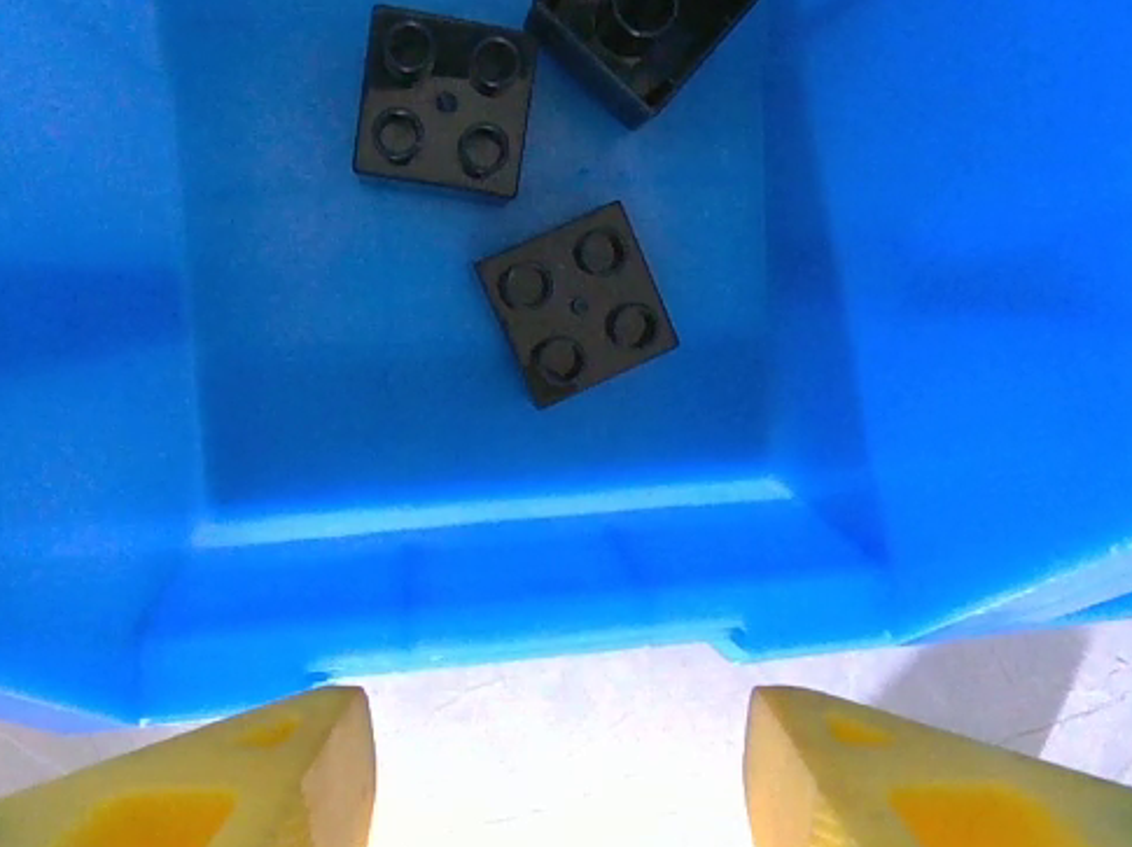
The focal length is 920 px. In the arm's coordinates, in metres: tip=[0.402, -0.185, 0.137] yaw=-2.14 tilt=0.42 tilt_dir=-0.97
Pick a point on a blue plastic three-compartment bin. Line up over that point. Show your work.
Blue plastic three-compartment bin: at (183, 439)
Going straight down, the gripper lands at: (483, 550)
Error right in the image ≈ -0.057 m
Error up in the image ≈ 0.020 m
Image right, in the arm's axes = (cos(yaw), sin(yaw)) = (cos(-2.14), sin(-2.14)) = (-0.539, -0.842)
Image up, in the arm's axes = (-sin(yaw), cos(yaw)) = (0.842, -0.539)
Move = error right × image right + error up × image up = -0.057 × (-0.539, -0.842) + 0.020 × (0.842, -0.539) = (0.048, 0.037) m
Target = tip + move = (0.402, -0.185) + (0.048, 0.037) = (0.450, -0.148) m
Length of the move = √(0.048² + 0.037²) = 0.061 m
Already lined up (within 0.02 m)? 0.061 ≥ 0.02, so no
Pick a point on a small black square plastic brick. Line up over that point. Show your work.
Small black square plastic brick: at (645, 1)
Going straight down, the gripper lands at: (483, 550)
Error right in the image ≈ 0.034 m
Error up in the image ≈ 0.105 m
Image right, in the arm's axes = (cos(yaw), sin(yaw)) = (cos(-2.14), sin(-2.14)) = (-0.539, -0.842)
Image up, in the arm's axes = (-sin(yaw), cos(yaw)) = (0.842, -0.539)
Move = error right × image right + error up × image up = 0.034 × (-0.539, -0.842) + 0.105 × (0.842, -0.539) = (0.070, -0.085) m
Target = tip + move = (0.402, -0.185) + (0.070, -0.085) = (0.472, -0.270) m
Length of the move = √(0.070² + (-0.085)²) = 0.110 m
Already lined up (within 0.02 m)? 0.110 ≥ 0.02, so no
